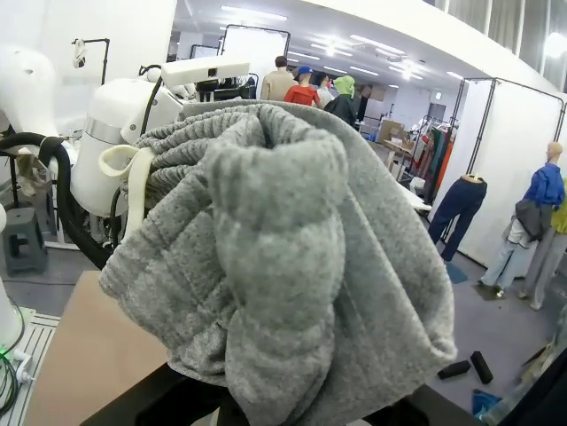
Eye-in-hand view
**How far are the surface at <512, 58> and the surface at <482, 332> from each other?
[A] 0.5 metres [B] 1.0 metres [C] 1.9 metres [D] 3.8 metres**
[D]

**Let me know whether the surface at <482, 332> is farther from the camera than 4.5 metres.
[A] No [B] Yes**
[A]

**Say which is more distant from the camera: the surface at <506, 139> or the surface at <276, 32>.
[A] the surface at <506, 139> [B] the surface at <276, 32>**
[B]

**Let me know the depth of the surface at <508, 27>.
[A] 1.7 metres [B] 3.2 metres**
[B]

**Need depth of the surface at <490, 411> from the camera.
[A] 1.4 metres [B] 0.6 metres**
[A]

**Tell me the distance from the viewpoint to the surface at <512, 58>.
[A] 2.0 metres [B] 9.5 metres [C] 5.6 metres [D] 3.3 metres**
[D]

